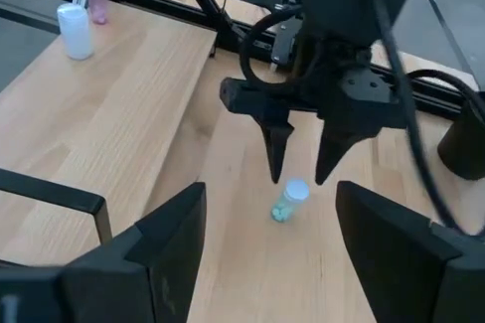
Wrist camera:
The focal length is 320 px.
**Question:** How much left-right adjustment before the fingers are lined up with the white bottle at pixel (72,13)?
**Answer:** Roughly 22.2 centimetres to the left.

